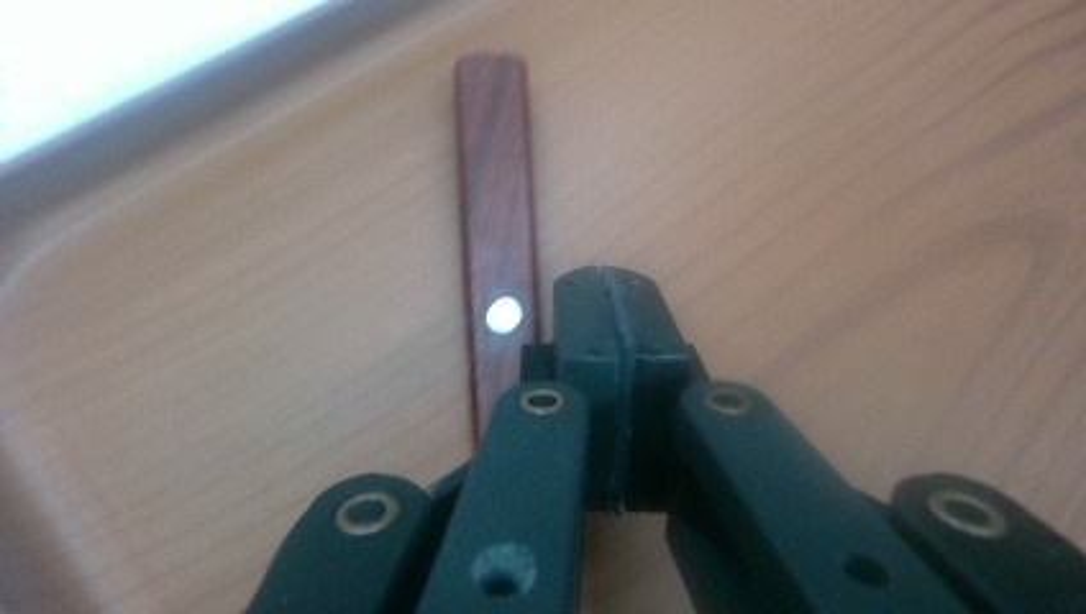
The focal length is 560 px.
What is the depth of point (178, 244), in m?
0.12
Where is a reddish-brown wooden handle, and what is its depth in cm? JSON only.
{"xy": [493, 80], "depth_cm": 12.9}
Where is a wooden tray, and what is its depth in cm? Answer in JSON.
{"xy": [813, 157], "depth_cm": 14.2}
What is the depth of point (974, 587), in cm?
4.8
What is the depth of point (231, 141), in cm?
12.3
